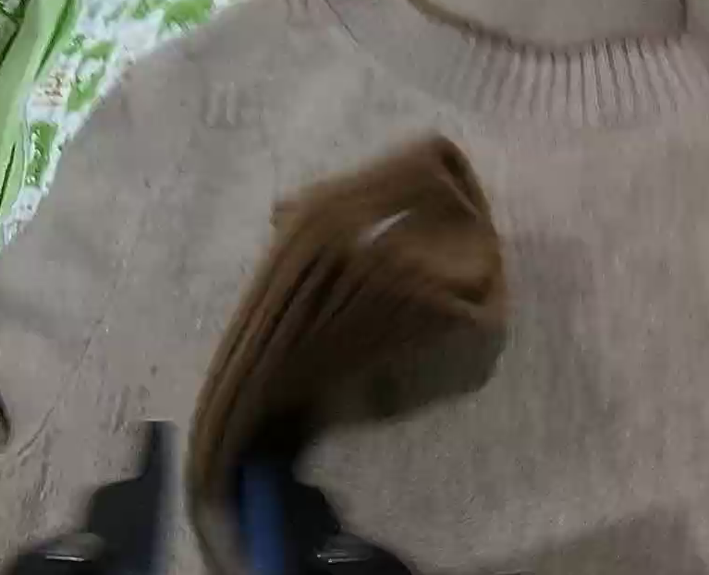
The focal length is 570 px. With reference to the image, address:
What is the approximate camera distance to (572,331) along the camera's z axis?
0.10 m

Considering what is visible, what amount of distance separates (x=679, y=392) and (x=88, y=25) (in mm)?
346

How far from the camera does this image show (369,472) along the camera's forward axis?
0.11 metres

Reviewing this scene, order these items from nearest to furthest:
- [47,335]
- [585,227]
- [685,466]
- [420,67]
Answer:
[685,466] → [585,227] → [420,67] → [47,335]

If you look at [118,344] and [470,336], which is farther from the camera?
[118,344]

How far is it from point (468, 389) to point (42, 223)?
0.645ft

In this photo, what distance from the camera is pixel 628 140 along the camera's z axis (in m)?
0.11

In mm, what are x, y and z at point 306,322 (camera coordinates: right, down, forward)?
(-8, 6, 91)

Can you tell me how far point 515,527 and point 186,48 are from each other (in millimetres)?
187

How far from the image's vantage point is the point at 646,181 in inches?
4.14

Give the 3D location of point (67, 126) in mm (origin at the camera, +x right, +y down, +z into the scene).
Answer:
(-151, -89, 273)

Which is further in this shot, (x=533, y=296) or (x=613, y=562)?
(x=533, y=296)

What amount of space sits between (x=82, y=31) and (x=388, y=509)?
0.33m

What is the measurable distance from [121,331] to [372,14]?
0.13 metres

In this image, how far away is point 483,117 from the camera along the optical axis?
0.434 feet

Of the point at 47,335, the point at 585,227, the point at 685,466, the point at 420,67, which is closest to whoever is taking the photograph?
the point at 685,466

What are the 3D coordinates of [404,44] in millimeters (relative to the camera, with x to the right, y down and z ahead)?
(17, -67, 151)

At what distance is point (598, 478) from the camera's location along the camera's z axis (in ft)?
0.30

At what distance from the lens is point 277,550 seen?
7.7 centimetres

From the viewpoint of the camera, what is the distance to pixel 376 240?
0.09m

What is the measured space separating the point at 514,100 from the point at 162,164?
12.0 centimetres

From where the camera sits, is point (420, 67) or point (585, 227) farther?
point (420, 67)

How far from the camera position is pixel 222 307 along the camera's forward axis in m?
0.15
